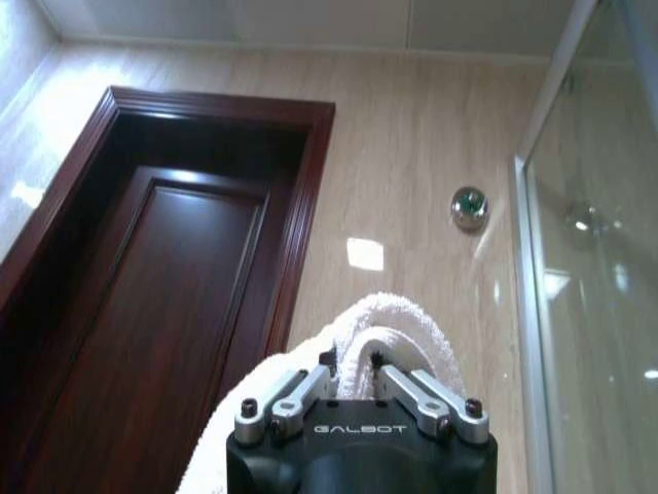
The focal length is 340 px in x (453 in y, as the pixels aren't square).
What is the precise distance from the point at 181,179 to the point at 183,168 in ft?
0.120

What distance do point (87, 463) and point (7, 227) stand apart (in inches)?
23.96

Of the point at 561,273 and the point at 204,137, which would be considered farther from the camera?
the point at 204,137

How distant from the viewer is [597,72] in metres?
0.590

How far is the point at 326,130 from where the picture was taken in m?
1.007

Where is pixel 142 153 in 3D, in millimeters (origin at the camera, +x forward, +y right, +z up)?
(1178, -673, 261)

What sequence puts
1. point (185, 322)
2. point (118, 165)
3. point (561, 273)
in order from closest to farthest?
point (561, 273), point (185, 322), point (118, 165)

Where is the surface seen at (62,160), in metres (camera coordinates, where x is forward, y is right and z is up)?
(1.097, -0.895, 0.229)

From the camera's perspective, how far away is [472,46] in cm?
106.5

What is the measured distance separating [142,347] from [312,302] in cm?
48.7

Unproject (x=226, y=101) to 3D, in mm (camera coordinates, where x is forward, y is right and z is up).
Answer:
(1086, -343, 369)

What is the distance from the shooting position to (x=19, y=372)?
2.879 ft

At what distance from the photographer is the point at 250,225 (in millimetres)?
1030

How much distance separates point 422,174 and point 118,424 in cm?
92.2

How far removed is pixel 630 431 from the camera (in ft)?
1.474

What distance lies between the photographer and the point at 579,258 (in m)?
0.619

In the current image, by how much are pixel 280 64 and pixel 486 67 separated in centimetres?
69.5

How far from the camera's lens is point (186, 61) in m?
1.241

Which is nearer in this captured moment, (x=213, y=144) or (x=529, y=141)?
(x=529, y=141)

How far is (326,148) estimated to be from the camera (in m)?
0.986

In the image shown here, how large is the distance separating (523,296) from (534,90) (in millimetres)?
563

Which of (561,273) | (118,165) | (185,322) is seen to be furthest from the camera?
(118,165)

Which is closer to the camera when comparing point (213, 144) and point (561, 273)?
point (561, 273)
